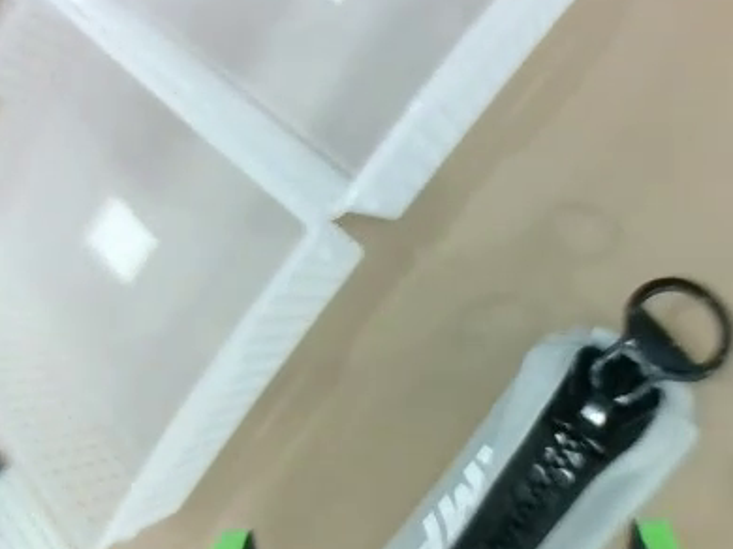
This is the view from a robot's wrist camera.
### If you measured straight from the spot at 470,361 to the spot at 423,538 with a ruler, what would you get?
A) 0.127 meters B) 0.190 meters C) 0.085 meters D) 0.283 meters
C)

### If you measured straight from the spot at 141,390 to the grey pouch at pixel 489,531 with a ruler, what would you get?
A) 0.252 meters B) 0.771 meters C) 0.441 meters D) 0.144 meters
A)

### If you measured straight from the spot at 435,61 to the spot at 730,188 with a ruler, what would you get?
A) 0.157 meters B) 0.311 meters C) 0.618 meters
A)

### If you measured straight from the spot at 579,459 to the spot at 675,290 with a ruler, what would you get?
A) 0.229 meters B) 0.155 meters C) 0.105 meters
C)

### In this picture, how far from the camera is the spot at 435,61?
A) 0.553 meters B) 0.335 meters C) 0.203 meters D) 0.911 meters
B)

### Please tell me the depth of the grey pouch at pixel 489,531 as seen from the camera.
A) 0.102 meters B) 0.214 meters C) 0.452 meters
B)

### how about the spot at 730,188, is it farther than 0.2 meters from the camera
A) Yes B) No
A)

### What distance is the spot at 470,361 from the camera at?
A) 0.316 meters B) 0.577 meters C) 1.053 meters
A)

